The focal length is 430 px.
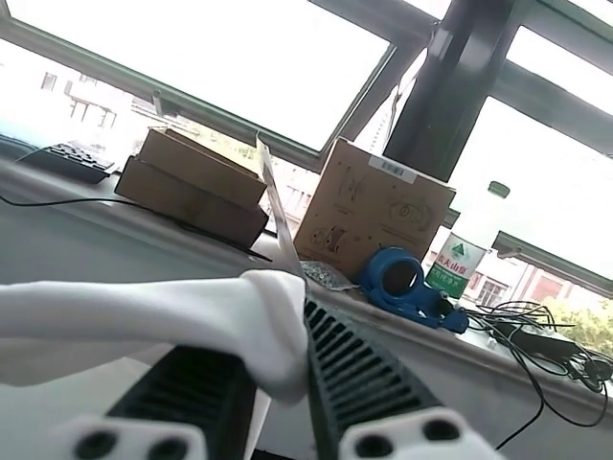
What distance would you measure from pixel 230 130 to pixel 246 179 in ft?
1.193

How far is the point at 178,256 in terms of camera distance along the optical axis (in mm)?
545

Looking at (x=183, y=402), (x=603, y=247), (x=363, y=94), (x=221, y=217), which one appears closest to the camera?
(x=183, y=402)

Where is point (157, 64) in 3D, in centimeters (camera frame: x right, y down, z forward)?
(-27.7, -30.6, 84.2)

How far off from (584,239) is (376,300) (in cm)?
74.1

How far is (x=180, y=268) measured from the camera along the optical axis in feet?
1.801

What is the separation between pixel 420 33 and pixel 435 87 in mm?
82

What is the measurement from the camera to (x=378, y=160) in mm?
591

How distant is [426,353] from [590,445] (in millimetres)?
318

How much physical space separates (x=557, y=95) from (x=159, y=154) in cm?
64.7

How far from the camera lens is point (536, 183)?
3.040 ft

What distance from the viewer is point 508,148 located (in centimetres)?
85.1

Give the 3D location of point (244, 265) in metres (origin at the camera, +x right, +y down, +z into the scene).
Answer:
(-0.072, 0.054, 0.551)

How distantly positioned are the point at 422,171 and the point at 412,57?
17.9 centimetres

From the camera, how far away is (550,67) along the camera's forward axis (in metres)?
0.680

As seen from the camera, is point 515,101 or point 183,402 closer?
point 183,402

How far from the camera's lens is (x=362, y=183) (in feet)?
1.961

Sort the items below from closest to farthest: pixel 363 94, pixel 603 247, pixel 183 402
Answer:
1. pixel 183 402
2. pixel 363 94
3. pixel 603 247

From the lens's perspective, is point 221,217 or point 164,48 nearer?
point 221,217

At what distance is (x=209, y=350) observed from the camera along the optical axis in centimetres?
10.4

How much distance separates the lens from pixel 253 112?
2.944 feet

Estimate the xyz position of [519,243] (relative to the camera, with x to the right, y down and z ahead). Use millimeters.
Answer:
(520, 49, 1041)

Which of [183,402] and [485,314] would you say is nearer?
[183,402]
